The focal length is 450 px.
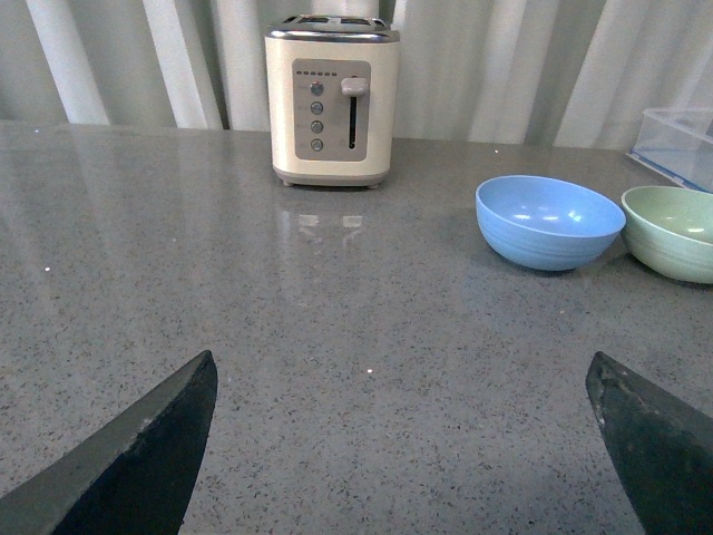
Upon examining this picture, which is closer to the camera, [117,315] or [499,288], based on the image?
[117,315]

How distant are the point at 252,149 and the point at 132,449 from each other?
673 millimetres

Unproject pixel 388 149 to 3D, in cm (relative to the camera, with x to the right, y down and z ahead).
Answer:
(3.9, -15.2, 54.5)

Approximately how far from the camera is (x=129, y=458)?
6.8cm

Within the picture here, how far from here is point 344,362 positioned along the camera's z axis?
1.010 feet

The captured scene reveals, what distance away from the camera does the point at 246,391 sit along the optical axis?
28.2 centimetres

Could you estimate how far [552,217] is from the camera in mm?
470

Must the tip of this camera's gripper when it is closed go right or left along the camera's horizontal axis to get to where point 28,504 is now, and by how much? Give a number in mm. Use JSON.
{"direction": "left", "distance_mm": 52}

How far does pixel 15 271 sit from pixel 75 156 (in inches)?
12.92

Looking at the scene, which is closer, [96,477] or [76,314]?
[96,477]

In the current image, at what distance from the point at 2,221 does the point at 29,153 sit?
9.76 inches

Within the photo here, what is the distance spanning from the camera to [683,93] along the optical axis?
2.377 feet

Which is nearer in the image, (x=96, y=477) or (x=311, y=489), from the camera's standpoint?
(x=96, y=477)

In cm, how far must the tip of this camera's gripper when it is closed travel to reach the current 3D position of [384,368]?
20.7

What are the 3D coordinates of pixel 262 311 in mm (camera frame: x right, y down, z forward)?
(-74, 30, 353)

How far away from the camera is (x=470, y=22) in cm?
68.2

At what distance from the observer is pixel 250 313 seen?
1.147 feet

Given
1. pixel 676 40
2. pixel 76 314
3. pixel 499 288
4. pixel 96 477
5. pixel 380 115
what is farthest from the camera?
pixel 676 40

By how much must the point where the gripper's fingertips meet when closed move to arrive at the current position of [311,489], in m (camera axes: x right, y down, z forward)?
(-0.032, 0.090, 0.127)

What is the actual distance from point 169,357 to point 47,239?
23.8cm

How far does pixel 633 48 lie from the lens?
0.70m

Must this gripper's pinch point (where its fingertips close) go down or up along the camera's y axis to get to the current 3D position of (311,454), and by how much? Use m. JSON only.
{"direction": "down", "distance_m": 0.078}

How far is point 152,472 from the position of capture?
73 millimetres

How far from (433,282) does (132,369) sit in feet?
0.81

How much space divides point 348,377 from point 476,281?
16.7 cm

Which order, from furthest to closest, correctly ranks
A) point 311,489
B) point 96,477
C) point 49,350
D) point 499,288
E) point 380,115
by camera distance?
1. point 380,115
2. point 499,288
3. point 49,350
4. point 311,489
5. point 96,477

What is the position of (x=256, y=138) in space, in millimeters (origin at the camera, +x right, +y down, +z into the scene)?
(-166, -226, 741)
